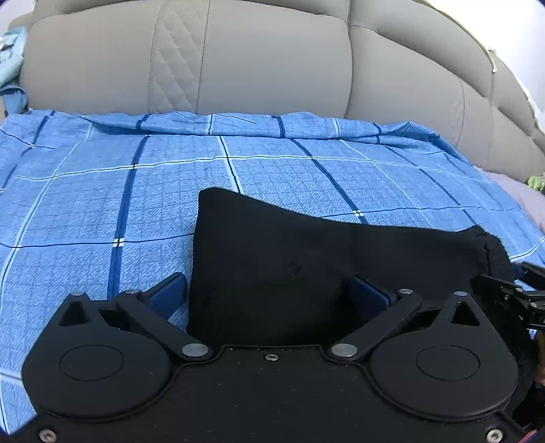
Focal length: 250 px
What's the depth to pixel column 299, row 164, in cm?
28.7 cm
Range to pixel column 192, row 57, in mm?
331 mm
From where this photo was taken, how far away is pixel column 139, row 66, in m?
0.310 m
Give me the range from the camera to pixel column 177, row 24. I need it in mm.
300 mm
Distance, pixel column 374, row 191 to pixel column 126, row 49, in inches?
16.8 in
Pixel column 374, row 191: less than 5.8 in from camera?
no
